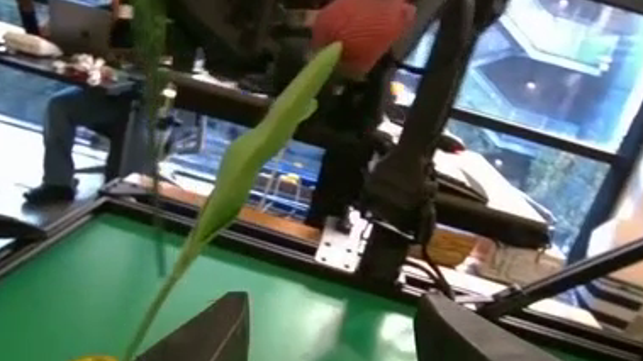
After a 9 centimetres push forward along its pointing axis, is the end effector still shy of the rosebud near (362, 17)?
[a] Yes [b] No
a
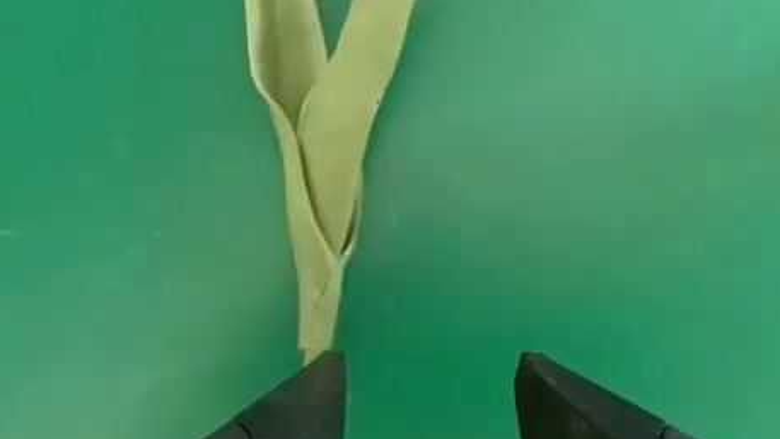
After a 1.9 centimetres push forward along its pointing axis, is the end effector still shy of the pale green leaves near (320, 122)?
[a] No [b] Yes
b
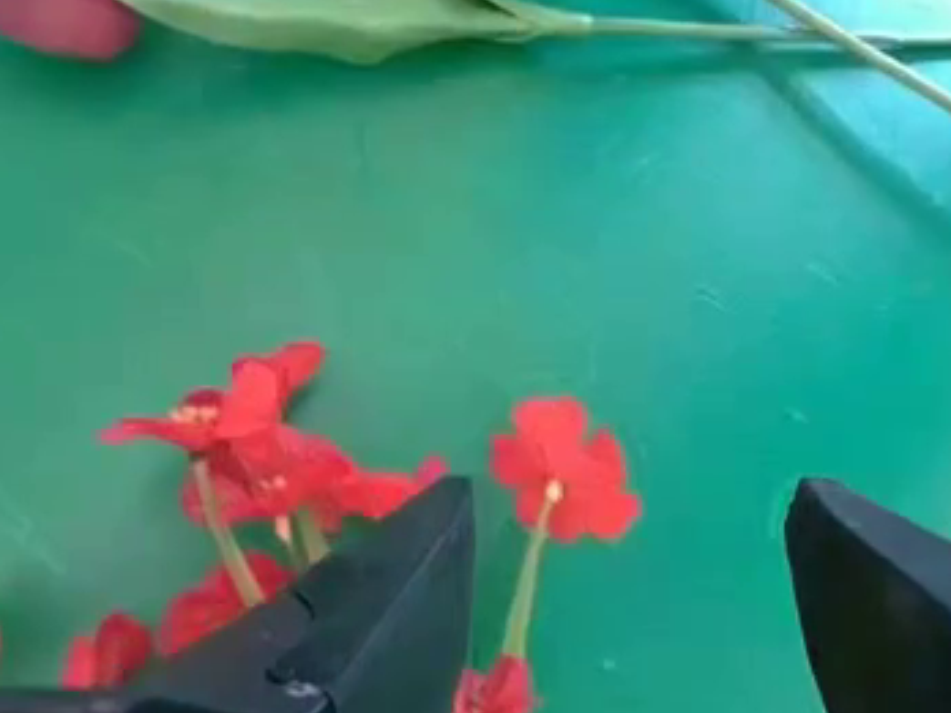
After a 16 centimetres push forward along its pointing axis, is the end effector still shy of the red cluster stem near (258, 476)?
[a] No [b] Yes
a
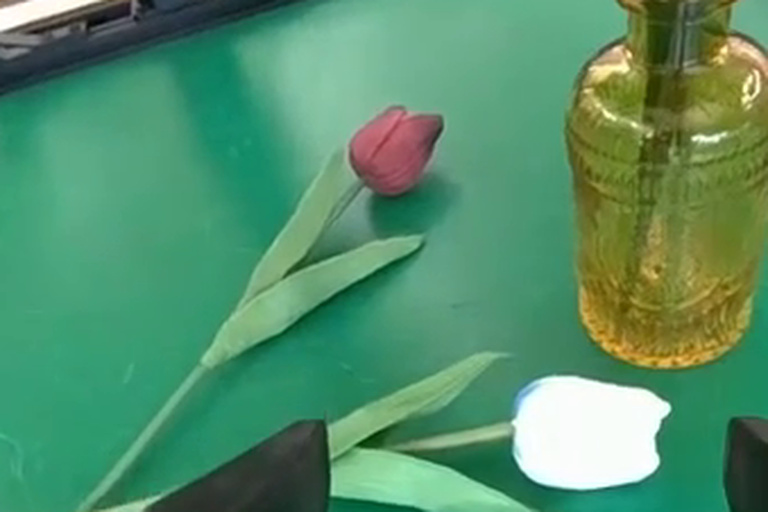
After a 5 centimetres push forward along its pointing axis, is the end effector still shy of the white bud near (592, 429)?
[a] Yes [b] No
a
